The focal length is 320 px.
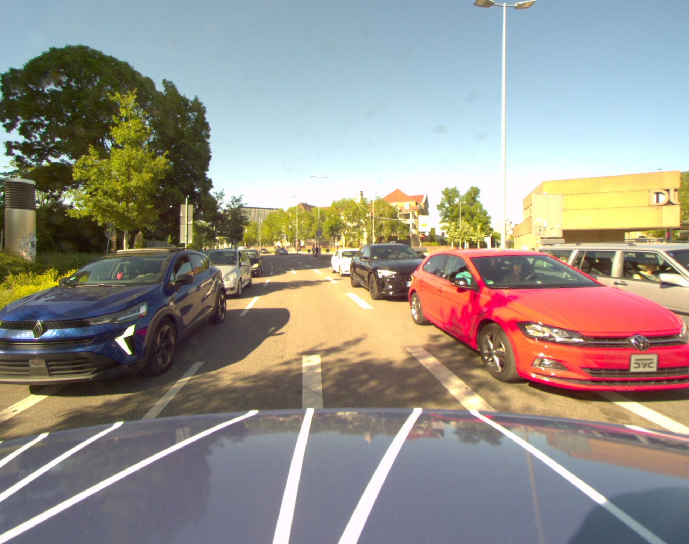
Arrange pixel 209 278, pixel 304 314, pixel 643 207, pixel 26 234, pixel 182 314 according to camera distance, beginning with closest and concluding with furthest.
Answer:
pixel 182 314 → pixel 209 278 → pixel 304 314 → pixel 26 234 → pixel 643 207

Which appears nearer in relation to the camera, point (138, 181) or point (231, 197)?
point (138, 181)

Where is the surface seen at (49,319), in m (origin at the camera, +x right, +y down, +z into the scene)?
(-3.15, 0.51, 3.09)

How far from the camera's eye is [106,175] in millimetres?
8171

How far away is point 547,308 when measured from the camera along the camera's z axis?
150 inches

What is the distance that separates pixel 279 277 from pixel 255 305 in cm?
878

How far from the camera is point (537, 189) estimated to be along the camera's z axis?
35942 mm

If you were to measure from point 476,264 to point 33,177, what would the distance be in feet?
125

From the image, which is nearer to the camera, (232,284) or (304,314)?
(304,314)

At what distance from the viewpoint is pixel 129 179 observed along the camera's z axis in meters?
9.04

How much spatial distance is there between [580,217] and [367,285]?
3042cm

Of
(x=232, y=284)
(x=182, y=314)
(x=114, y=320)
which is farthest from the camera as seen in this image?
(x=232, y=284)

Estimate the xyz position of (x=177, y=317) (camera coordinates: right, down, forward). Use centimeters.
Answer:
(-241, 65, 437)

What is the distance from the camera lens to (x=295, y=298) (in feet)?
34.3

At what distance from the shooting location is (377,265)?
10445 mm

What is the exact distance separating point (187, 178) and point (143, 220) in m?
23.1

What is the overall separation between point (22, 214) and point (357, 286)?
13.8 m

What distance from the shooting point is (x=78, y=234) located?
30.1 metres

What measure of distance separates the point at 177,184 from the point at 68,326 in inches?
1195

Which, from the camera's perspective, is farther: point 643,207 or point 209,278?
point 643,207

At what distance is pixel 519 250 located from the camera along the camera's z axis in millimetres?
49408

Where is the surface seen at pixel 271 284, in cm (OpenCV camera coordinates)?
(-352, 56, 1465)

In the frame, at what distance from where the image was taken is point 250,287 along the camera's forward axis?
498 inches
